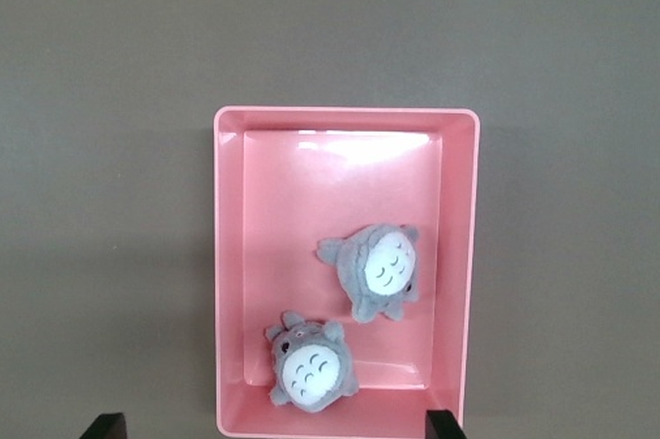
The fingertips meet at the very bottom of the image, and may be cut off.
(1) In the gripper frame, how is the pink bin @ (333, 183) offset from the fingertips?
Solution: right 4.1 cm; up 7.2 cm; forward 40.8 cm
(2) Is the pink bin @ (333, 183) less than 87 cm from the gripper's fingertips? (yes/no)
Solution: yes
